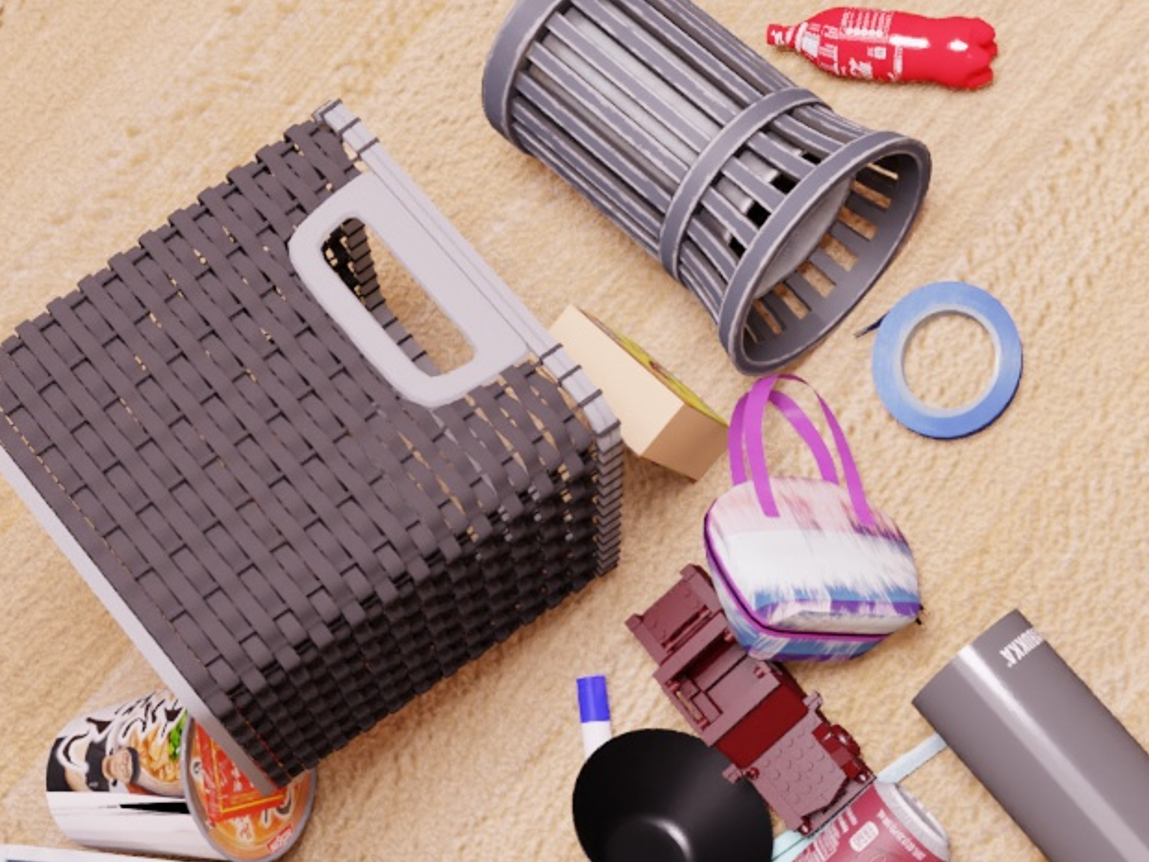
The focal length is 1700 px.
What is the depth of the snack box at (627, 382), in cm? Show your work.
Edges: (551, 326), (714, 462)
Actual span ≈ 12.5 cm
Span in the image = √((714 - 551)² + (462 - 326)²) = 212 px
Distance from the camera = focal length · actual span / span in the image = 1700 · 12.5 / 212 = 100.2 cm
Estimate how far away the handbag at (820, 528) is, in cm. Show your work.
Edges: (738, 399), (878, 645)
Actual span ≈ 16.5 cm
Span in the image = √((878 - 738)² + (645 - 399)²) = 283 px
Distance from the camera = focal length · actual span / span in the image = 1700 · 16.5 / 283 = 99.1 cm
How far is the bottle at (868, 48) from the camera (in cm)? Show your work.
Edges: (766, 36), (996, 55)
Actual span ≈ 14.1 cm
Span in the image = √((996 - 766)² + (55 - 36)²) = 231 px
Distance from the camera = focal length · actual span / span in the image = 1700 · 14.1 / 231 = 103.8 cm
